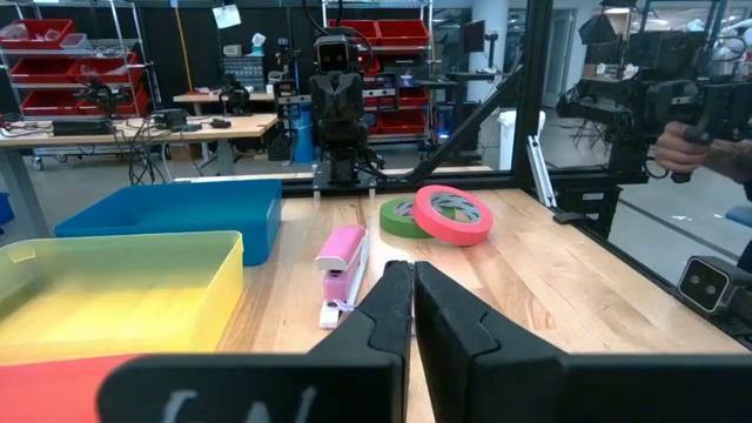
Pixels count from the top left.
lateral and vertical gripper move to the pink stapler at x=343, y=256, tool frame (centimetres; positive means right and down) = -4, 10
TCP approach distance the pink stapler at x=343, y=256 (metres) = 0.21
